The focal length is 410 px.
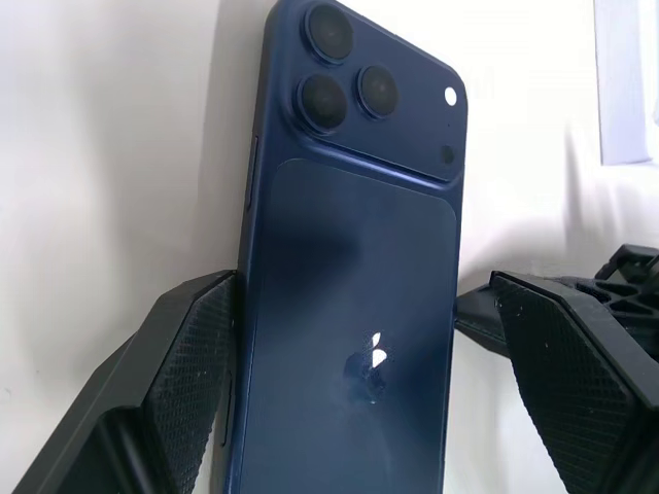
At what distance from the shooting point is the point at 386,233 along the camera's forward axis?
0.123 meters

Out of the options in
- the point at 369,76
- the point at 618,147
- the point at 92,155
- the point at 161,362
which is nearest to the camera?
the point at 161,362

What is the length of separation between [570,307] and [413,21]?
4.26 inches

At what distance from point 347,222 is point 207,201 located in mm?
38

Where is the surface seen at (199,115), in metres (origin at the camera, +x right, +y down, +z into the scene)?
(-0.032, -0.033, 0.099)

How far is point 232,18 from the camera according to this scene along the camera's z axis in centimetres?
10.4

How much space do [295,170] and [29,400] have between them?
0.253ft

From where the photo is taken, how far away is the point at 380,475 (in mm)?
115

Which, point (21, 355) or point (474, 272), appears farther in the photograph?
point (474, 272)

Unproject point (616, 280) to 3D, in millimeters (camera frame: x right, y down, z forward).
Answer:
(117, 13, 163)

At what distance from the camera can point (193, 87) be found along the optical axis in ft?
0.322

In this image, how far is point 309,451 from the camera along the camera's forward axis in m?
0.105

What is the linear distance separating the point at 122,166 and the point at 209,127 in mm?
23

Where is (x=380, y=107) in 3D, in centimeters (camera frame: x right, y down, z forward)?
(1.5, -4.1, 11.7)

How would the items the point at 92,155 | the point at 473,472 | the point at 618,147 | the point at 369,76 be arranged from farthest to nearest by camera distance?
the point at 618,147 > the point at 473,472 > the point at 369,76 > the point at 92,155

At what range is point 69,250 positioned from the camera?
0.281 feet

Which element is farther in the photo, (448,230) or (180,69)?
(448,230)

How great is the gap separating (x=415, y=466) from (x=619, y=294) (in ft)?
0.324

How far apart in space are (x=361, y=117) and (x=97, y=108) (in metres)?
0.067

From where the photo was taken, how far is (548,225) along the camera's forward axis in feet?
0.605

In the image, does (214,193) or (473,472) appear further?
(473,472)

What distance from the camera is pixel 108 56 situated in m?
0.089

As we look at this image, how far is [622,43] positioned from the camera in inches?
8.29
